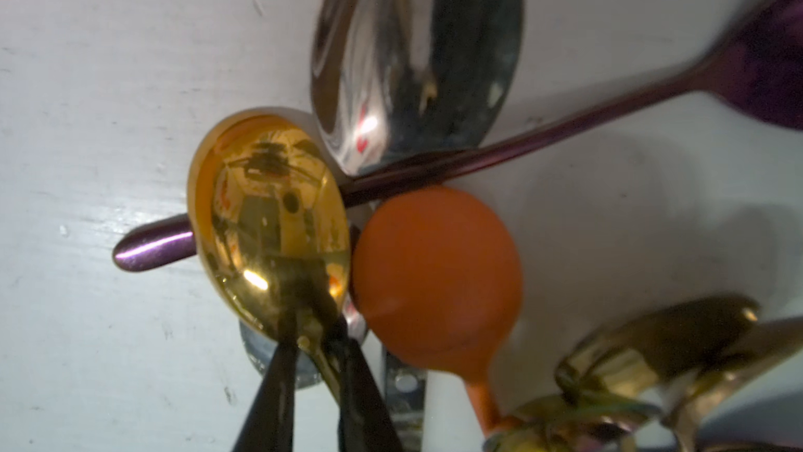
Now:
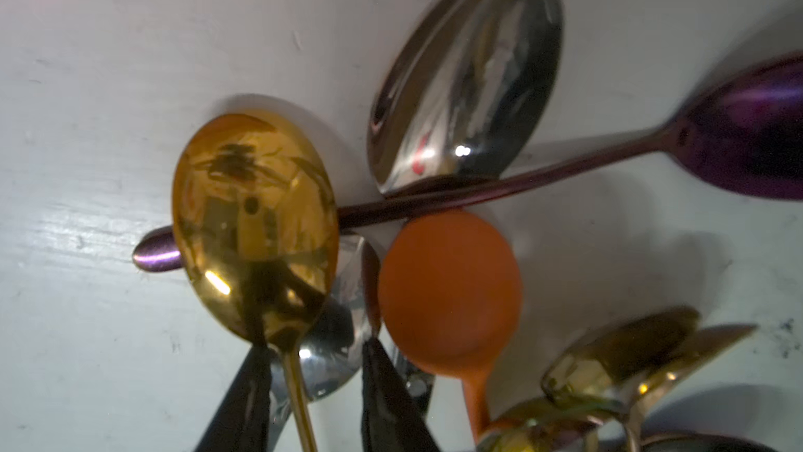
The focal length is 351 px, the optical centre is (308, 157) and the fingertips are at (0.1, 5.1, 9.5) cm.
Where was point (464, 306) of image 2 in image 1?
[452, 294]
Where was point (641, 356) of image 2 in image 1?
[689, 353]
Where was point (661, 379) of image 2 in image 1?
[716, 380]
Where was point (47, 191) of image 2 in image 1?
[29, 181]
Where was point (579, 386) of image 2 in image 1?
[607, 384]
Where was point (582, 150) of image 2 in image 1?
[592, 100]
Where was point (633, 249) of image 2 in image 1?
[676, 226]
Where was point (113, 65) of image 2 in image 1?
[74, 48]
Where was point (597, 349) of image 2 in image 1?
[632, 342]
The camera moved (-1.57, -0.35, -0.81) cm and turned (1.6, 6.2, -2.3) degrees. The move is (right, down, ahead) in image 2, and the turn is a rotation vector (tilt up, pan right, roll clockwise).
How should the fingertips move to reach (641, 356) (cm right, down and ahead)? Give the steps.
Match in image 1: (689, 353)
Lens distortion: small
Corrected for the turn = (689, 353) rotated by (-1.6, -6.2, 2.3) degrees = (612, 359)
Disparity in x = 612 - 641 = -29 px
Pixels from centre = 612 - 308 = 304 px
Depth = (focal length · move right - pixels from centre · move ahead) / disparity = (351 · (-1.57) - 304 · (-0.81)) / (-29) = (-551.07 - (-246.24)) / (-29) = -304.83 / (-29) = 10.5 cm
Right of the camera ≈ 10.0 cm
Down from the camera ≈ 5.6 cm
Offset = (right, down, depth) - fingertips = (10.0, 5.6, 10.5) - (0.1, 5.1, 9.5) = (9.9, 0.5, 1.0) cm
Is that point where the fingertips would close? no
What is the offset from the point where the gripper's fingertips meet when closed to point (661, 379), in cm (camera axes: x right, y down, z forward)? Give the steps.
Match in image 1: (716, 380)
Lens distortion: small
Corrected for the turn = (716, 380) rotated by (-1.6, -6.2, 2.3) degrees = (634, 383)
Disparity in x = 634 - 661 = -27 px
Pixels from centre = 634 - 308 = 326 px
Depth = (focal length · move right - pixels from centre · move ahead) / disparity = (351 · (-1.57) - 326 · (-0.81)) / (-27) = (-551.07 - (-264.06)) / (-27) = -287.01 / (-27) = 10.6 cm
Right of the camera ≈ 10.7 cm
Down from the camera ≈ 6.3 cm
Offset = (right, down, depth) - fingertips = (10.7, 6.3, 10.6) - (0.1, 5.1, 9.5) = (10.6, 1.2, 1.1) cm
Is that point where the fingertips would close? no
